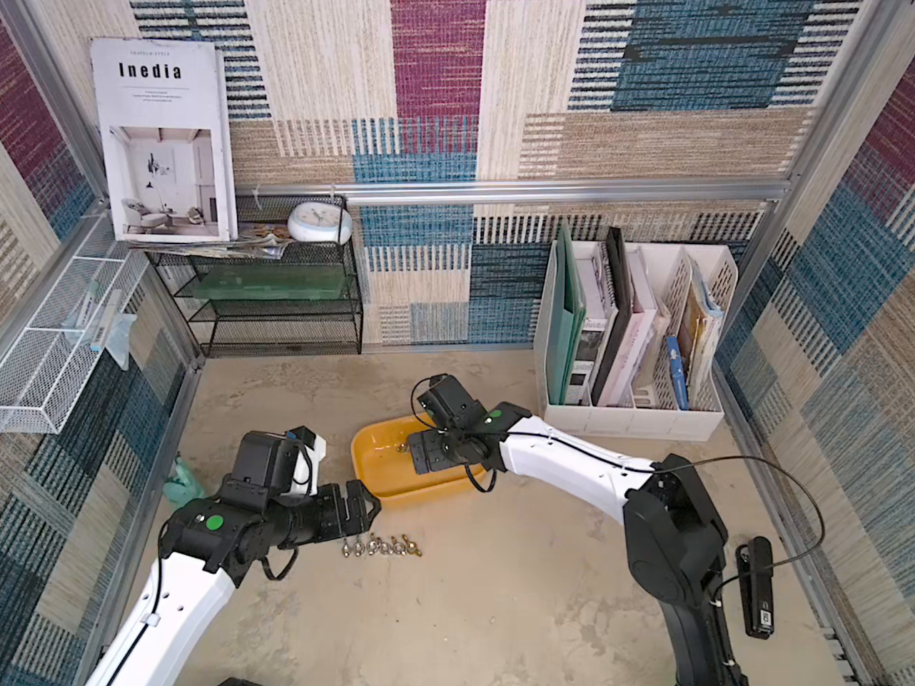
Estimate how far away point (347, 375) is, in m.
1.191
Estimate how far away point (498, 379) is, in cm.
119.3
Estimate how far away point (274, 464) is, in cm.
57.3
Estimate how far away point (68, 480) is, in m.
0.845
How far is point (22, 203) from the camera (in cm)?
76.0
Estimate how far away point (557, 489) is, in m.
0.630
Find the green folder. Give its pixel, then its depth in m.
(567, 323), 0.856 m
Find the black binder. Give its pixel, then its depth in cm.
(614, 237), 97.2 cm
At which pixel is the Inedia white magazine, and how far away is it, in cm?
(171, 175), 80.0 cm
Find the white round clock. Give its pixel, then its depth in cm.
(307, 220), 91.8 cm
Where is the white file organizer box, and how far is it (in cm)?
(639, 334), 95.8 cm
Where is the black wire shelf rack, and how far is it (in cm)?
(230, 293), 95.1 cm
